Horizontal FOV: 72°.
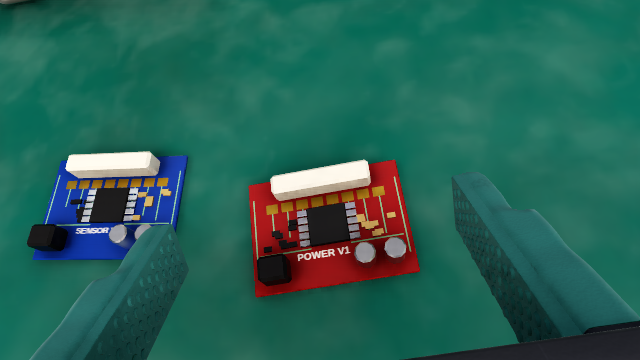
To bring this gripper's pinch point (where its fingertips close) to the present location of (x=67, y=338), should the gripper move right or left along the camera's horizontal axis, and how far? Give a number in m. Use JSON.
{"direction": "left", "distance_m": 0.056}

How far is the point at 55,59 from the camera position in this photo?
0.986ft

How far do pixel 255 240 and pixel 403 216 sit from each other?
7.6 cm

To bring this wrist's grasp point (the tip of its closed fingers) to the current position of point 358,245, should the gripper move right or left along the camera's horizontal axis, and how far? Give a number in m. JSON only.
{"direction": "right", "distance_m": 0.020}

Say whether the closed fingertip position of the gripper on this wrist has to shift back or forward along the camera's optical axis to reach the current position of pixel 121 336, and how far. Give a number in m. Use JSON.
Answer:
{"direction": "back", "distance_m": 0.042}

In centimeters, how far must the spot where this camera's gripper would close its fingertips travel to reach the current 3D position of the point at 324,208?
7.2

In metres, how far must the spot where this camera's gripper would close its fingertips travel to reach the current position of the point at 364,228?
0.072

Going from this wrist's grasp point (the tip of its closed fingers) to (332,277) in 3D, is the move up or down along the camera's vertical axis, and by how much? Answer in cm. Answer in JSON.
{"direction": "down", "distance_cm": 3.1}

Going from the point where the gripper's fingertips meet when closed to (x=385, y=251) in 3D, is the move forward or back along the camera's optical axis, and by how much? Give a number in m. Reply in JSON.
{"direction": "forward", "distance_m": 0.050}

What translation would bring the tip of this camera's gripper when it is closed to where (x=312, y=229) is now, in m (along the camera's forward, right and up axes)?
(0.069, -0.002, -0.009)

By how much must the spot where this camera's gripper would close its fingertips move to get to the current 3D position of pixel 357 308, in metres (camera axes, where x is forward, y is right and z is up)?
(0.054, 0.020, -0.045)

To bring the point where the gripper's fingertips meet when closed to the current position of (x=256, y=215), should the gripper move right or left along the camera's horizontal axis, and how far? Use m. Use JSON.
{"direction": "left", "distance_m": 0.031}

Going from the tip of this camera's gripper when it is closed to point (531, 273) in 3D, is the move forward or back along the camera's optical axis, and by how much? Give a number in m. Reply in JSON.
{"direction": "back", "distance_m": 0.059}

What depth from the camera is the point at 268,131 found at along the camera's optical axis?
0.252 metres

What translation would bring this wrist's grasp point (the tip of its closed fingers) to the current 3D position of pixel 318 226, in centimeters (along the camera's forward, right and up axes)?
(6.9, 0.1, -0.8)

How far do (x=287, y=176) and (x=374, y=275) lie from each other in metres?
0.065

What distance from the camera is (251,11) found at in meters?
0.292

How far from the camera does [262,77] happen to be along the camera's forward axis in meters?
0.269

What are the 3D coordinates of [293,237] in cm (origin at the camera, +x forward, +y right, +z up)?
(22.3, -1.3, -2.9)

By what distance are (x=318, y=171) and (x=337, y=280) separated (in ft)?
0.177
